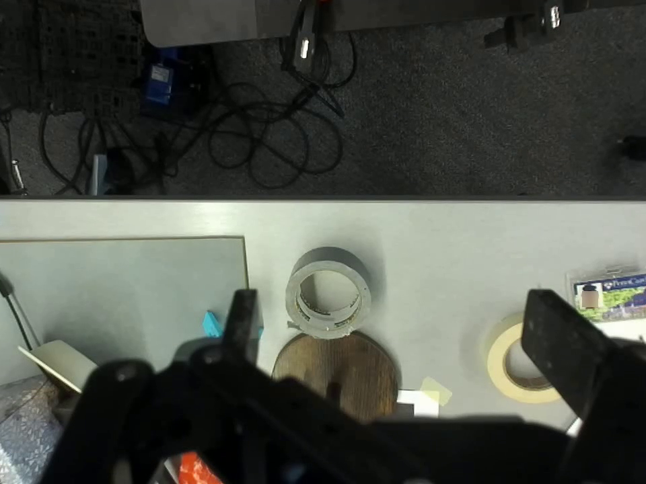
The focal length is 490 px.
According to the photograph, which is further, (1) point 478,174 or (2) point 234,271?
(1) point 478,174

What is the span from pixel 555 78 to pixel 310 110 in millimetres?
609

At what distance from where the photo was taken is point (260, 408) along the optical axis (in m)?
0.089

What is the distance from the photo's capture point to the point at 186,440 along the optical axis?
114 millimetres

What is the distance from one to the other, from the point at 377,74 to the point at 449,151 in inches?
10.80

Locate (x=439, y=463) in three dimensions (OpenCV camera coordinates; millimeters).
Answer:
(20, 38, 85)

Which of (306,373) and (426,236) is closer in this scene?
(426,236)

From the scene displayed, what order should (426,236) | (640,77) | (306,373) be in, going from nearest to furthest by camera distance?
(426,236) → (306,373) → (640,77)

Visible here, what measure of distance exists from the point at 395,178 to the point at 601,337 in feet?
4.085

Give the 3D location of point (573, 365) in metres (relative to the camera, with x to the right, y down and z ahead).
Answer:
(0.065, 0.032, 0.133)

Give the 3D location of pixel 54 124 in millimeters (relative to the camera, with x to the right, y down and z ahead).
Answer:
(-768, -336, 1365)

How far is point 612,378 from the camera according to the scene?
102 mm

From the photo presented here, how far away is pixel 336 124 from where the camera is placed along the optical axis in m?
1.321

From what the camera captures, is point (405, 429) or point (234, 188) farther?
point (234, 188)

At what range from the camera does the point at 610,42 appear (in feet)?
4.011

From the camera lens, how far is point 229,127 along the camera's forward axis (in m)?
1.347

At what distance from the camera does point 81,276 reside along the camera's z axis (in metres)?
0.660

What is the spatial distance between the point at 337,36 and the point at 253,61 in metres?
0.226

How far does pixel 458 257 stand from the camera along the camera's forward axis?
614 mm

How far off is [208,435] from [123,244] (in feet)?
1.897

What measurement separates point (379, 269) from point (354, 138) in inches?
30.21

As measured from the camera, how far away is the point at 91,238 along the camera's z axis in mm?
644

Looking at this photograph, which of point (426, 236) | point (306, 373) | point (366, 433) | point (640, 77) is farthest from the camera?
point (640, 77)
